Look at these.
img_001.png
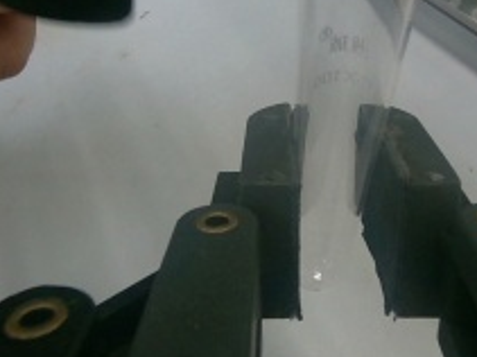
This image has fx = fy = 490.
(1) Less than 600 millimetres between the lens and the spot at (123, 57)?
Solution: Yes.
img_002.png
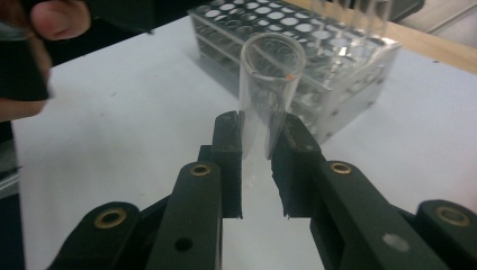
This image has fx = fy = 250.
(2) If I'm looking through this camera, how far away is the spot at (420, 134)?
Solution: It's roughly 249 millimetres from the lens.
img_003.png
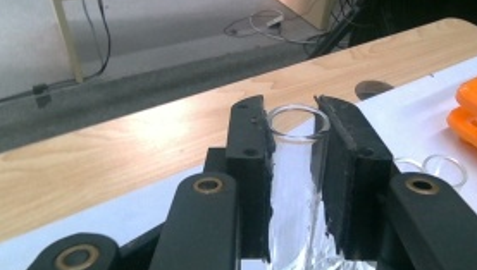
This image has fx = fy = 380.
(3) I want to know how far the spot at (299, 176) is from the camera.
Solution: 89 millimetres from the camera.
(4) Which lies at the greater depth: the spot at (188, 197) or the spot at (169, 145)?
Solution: The spot at (169, 145) is more distant.
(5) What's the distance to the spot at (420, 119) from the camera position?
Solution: It's 324 millimetres away.
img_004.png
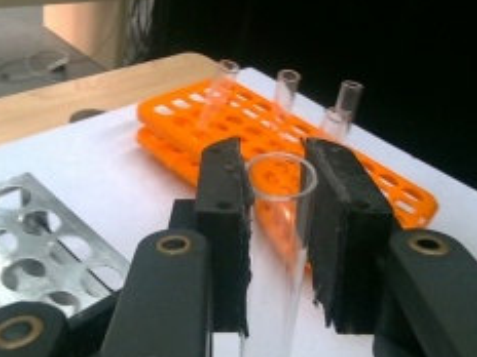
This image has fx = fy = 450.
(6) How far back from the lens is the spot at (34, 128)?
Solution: Looks like 432 millimetres.
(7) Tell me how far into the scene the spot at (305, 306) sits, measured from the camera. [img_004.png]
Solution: About 313 millimetres from the camera.
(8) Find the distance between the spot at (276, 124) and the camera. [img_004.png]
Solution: It's 407 millimetres away.
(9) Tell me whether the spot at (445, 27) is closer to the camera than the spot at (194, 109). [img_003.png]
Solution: No.
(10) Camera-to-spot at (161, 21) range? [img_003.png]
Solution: 1898 millimetres, roughly.
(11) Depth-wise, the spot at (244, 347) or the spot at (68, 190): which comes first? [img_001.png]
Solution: The spot at (244, 347) is closest.
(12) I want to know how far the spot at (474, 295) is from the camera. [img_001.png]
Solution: About 63 millimetres from the camera.
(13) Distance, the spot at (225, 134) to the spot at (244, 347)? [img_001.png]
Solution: Approximately 207 millimetres.
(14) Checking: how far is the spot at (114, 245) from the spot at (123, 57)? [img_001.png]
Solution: About 132 millimetres apart.
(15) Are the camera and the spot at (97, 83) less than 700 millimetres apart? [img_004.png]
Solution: Yes.
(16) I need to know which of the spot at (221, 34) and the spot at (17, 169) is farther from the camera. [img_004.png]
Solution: That's the spot at (221, 34).
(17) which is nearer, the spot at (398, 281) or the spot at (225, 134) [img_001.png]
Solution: Looks like the spot at (398, 281).
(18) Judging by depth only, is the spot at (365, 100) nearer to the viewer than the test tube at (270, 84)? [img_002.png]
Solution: No.
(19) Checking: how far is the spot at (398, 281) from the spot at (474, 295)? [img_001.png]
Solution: They're about 17 millimetres apart.
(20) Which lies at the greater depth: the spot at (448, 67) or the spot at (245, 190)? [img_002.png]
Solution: I think the spot at (448, 67).
